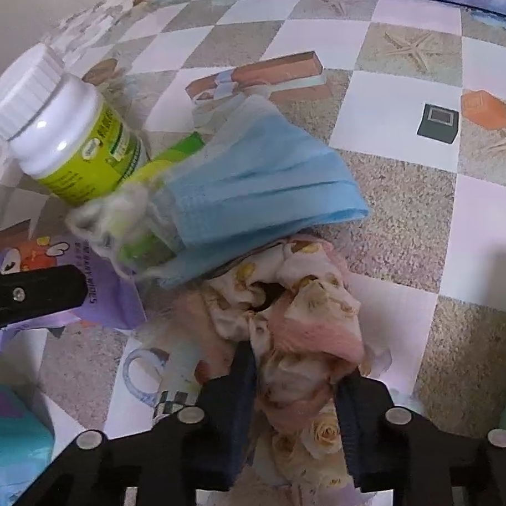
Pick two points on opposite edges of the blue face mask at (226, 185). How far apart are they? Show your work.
Physical size ≈ 8.1 cm
Opposite edges: (152, 212), (330, 148)
Size in pixels = √((330 - 152)² + (212 - 148)²) = 189 px
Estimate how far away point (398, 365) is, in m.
0.127
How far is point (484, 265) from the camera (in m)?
0.131
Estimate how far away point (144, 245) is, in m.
0.138
